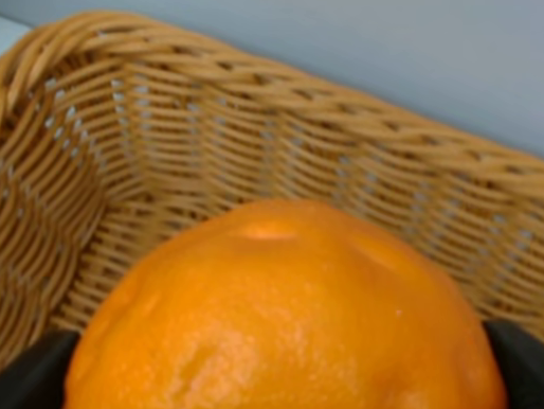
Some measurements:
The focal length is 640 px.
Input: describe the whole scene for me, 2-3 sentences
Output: A bright orange citrus fruit fills the lower part of the view, with dark gripper fingertips on either side of it. Behind it is a tan woven wicker basket with a braided rim. The basket sits against a plain grayish-blue background.
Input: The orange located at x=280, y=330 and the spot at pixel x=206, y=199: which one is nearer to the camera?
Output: orange located at x=280, y=330
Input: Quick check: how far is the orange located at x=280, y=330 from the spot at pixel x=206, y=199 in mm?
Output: 199
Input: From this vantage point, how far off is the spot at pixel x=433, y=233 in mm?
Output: 268
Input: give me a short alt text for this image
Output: An orange citrus fruit between dark gripper fingers over a woven wicker basket.
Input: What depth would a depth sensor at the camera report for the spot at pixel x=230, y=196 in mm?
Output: 282
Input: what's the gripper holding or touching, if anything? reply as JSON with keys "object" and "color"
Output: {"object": "round citrus fruit", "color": "orange"}
